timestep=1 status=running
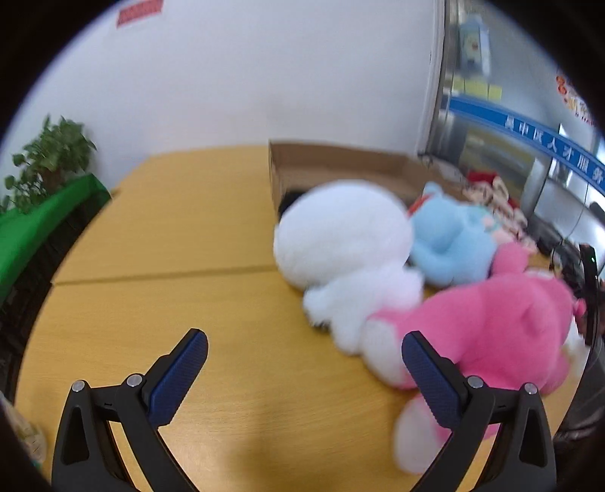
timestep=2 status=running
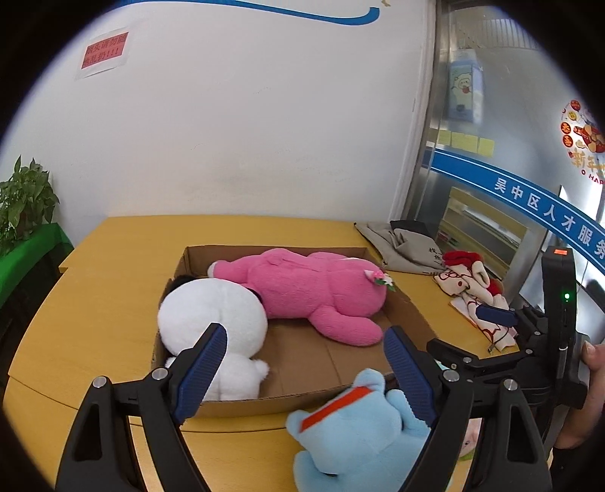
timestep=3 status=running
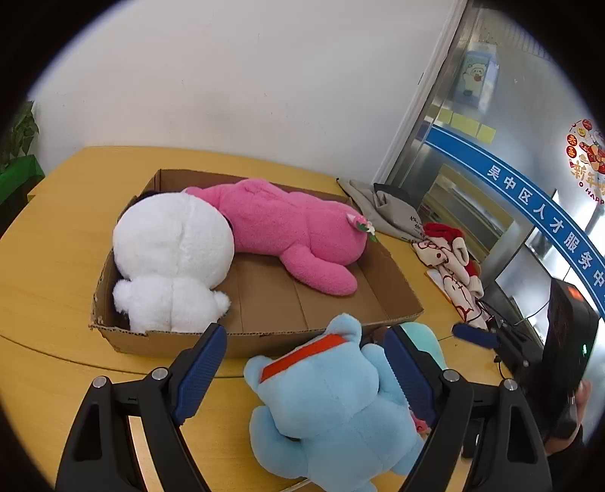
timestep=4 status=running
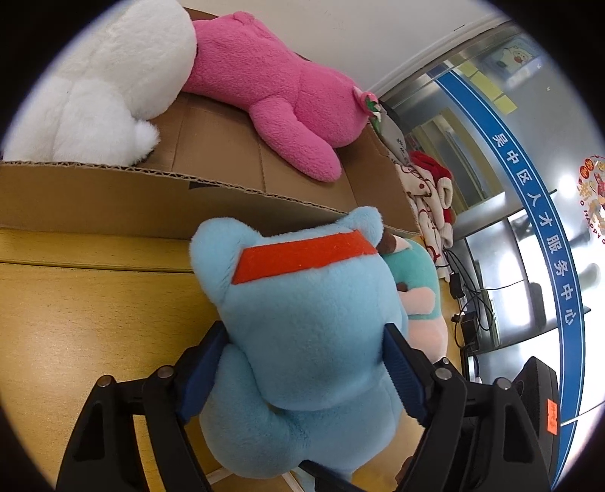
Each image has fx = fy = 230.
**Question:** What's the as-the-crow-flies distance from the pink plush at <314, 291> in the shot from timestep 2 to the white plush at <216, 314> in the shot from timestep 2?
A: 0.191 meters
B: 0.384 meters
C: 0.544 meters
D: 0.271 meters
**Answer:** A

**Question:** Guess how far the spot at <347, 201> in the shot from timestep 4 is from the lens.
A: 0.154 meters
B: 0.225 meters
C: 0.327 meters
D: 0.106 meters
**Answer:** C

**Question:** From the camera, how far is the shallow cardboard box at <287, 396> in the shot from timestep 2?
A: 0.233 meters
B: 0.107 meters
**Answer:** A

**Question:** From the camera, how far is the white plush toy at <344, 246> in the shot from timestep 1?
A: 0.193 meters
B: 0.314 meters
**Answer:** A

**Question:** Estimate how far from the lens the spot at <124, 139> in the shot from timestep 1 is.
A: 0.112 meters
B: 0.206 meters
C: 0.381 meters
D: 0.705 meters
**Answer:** D

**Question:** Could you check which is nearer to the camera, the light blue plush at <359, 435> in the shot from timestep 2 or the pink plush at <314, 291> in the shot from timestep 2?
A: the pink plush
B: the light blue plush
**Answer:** B

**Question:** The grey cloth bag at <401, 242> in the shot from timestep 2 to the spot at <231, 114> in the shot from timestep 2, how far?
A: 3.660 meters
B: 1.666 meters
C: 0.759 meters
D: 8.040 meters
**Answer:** C

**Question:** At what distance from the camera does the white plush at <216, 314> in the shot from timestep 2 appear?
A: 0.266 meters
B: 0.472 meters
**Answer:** A

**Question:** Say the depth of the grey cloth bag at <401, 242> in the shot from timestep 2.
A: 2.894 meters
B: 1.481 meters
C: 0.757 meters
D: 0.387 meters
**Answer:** C

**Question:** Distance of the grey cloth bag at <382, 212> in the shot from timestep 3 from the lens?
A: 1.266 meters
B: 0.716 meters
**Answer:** B

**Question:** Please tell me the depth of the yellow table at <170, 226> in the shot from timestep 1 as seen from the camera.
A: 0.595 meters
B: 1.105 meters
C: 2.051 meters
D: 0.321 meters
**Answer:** D

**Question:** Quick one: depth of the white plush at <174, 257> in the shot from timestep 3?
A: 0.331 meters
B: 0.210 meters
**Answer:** B

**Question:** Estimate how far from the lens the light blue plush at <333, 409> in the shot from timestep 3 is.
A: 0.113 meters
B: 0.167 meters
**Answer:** B

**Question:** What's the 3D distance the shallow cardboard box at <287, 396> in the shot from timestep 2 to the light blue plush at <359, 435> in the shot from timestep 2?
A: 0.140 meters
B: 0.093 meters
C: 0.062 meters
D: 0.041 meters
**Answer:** B

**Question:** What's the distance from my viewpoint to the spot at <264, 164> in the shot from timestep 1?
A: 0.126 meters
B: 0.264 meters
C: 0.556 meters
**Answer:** C

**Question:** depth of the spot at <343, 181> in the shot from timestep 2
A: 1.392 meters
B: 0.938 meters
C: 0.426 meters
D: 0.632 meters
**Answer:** B

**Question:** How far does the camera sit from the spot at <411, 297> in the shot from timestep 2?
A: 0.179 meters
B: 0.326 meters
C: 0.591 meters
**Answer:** C

